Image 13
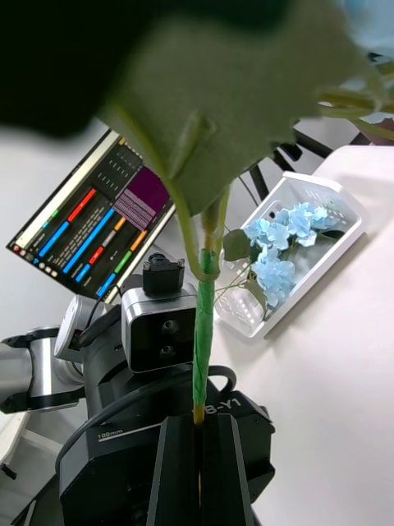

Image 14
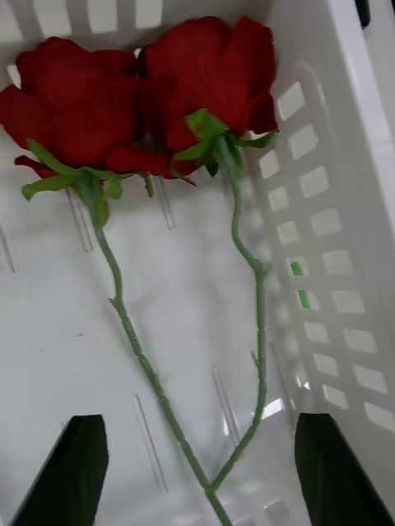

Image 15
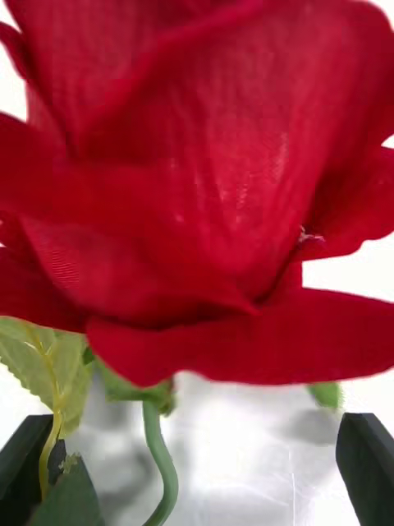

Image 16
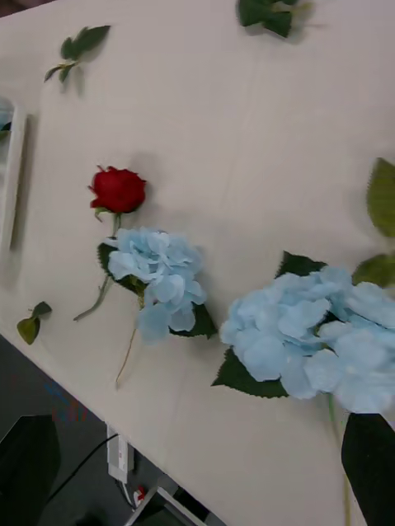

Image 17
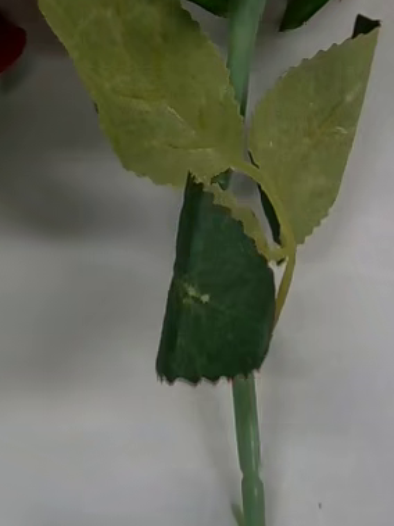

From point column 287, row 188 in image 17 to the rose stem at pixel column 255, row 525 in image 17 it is 8.8 centimetres.
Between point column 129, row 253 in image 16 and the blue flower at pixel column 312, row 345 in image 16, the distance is 23.7 centimetres.
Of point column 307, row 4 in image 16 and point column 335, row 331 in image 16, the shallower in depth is point column 335, row 331 in image 16.
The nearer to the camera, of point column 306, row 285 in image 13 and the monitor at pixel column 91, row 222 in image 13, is point column 306, row 285 in image 13.
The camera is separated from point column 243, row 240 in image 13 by 75.2 centimetres.
